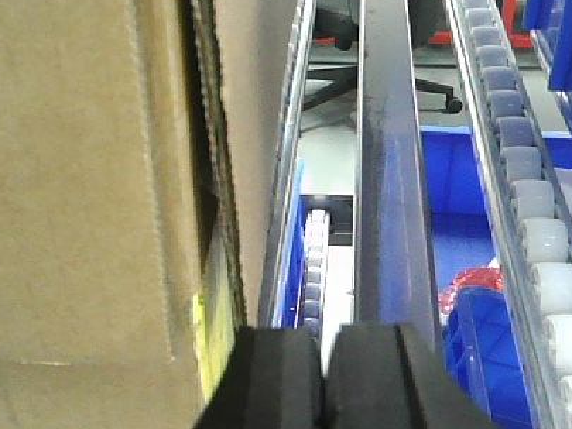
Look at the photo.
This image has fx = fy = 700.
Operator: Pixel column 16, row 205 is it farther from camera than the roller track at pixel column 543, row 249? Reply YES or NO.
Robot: NO
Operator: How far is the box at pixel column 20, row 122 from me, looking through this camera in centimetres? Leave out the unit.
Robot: 17.2
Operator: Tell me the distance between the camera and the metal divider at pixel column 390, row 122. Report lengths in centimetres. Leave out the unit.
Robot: 40.6
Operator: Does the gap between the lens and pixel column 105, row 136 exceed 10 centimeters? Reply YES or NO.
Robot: YES
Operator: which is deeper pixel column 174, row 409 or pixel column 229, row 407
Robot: pixel column 174, row 409
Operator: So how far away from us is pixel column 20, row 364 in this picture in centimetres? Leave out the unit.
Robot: 21.4
